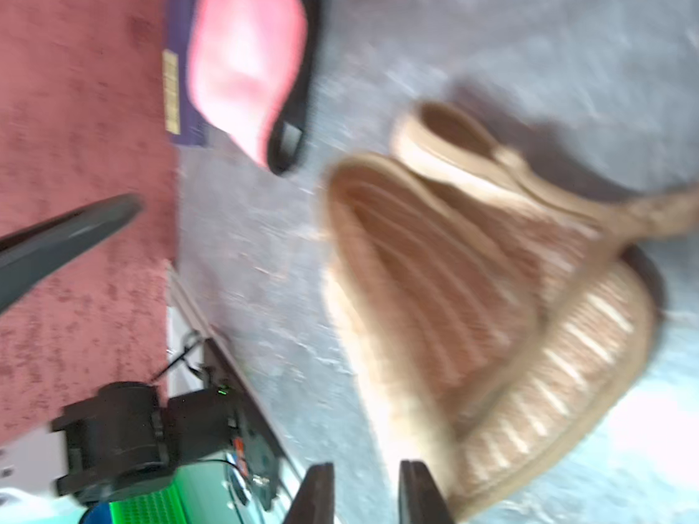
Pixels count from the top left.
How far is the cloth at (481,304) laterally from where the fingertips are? 4.7 centimeters to the right
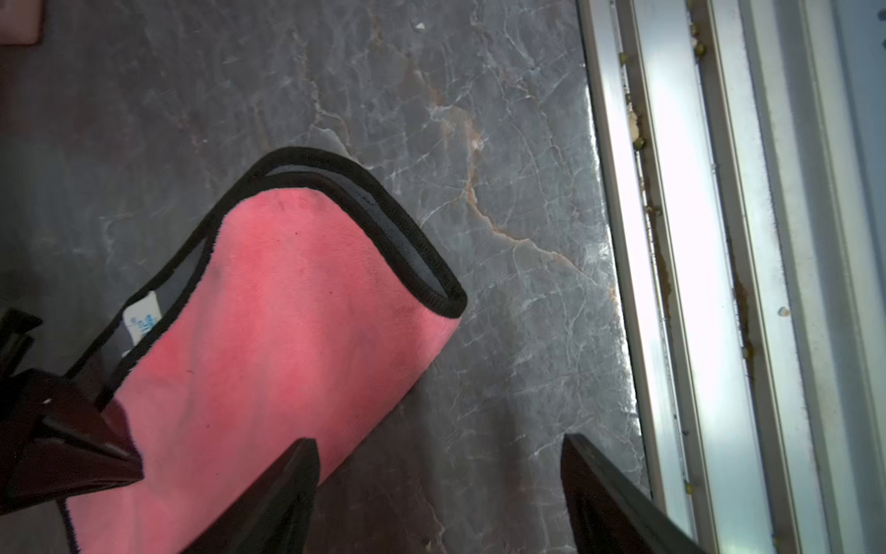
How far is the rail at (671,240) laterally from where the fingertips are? 10.4 centimeters to the right
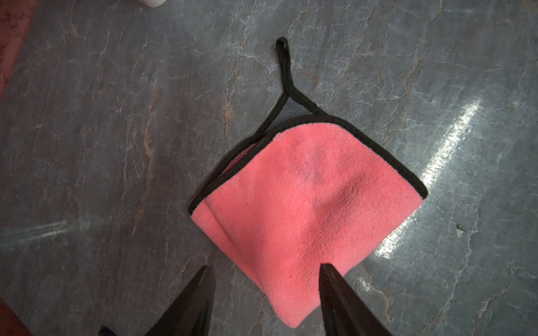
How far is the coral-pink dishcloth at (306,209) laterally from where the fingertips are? 3.7 centimeters to the right
